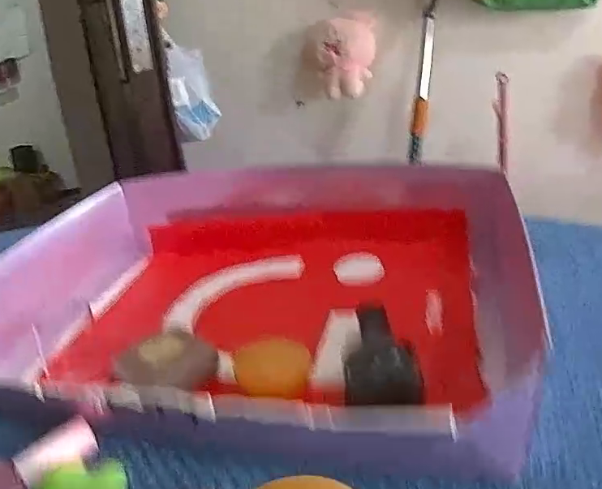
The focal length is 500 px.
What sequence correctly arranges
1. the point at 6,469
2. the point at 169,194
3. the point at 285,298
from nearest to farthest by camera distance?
the point at 6,469
the point at 285,298
the point at 169,194

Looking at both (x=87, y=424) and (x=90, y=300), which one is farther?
(x=90, y=300)

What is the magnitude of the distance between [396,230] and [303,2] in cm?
111.9

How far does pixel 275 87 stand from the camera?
1.38 metres

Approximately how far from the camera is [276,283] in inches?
13.54

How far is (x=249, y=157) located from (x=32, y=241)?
120.0 cm

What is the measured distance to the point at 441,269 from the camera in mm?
326

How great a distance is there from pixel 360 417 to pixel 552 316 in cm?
17.7

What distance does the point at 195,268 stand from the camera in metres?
0.38

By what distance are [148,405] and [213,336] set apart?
0.11m

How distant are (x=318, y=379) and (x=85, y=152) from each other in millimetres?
1592

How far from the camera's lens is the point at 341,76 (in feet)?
4.00

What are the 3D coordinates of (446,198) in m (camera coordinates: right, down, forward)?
(0.103, -0.037, 0.348)

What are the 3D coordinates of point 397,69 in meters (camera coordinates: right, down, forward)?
(0.247, -0.481, 1.263)

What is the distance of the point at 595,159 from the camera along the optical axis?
1.18 metres

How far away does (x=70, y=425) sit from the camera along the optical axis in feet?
0.68

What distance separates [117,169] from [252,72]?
54.0cm

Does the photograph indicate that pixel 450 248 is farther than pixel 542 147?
No

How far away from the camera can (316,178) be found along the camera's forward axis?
37.2cm

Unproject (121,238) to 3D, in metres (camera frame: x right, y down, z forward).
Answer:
(-0.156, -0.012, 0.420)

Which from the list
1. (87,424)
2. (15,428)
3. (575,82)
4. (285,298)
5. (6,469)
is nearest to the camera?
(6,469)

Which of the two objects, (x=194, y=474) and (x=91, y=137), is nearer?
(x=194, y=474)

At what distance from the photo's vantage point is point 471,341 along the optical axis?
252mm
